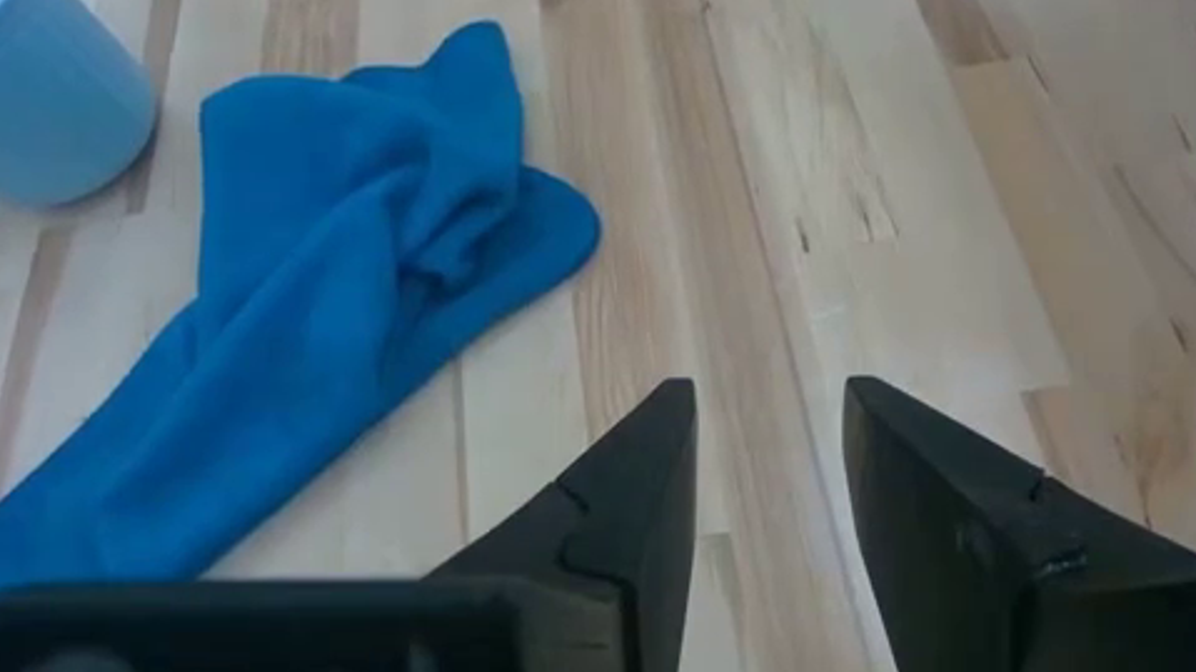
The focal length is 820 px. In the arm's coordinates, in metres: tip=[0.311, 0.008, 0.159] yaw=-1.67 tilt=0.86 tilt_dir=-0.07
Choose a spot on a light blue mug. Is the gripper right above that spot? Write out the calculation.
Light blue mug: pixel (21, 88)
Where the gripper would land: (741, 584)
Offset right in the image ~ -0.260 m
Offset up in the image ~ 0.162 m
Image right, in the arm's axes = (cos(yaw), sin(yaw)) = (cos(-1.67), sin(-1.67)) = (-0.099, -0.995)
Image up, in the arm's axes = (-sin(yaw), cos(yaw)) = (0.995, -0.099)
Move = offset right * image right + offset up * image up = -0.260 * (-0.099, -0.995) + 0.162 * (0.995, -0.099) = (0.187, 0.243) m
New position = tip + move = (0.311, 0.008) + (0.187, 0.243) = (0.498, 0.251) m
Distance to move = sqrt(0.187**2 + 0.243**2) = 0.307 m
Lined up (within 0.02 m)? 0.307 >= 0.02, so no
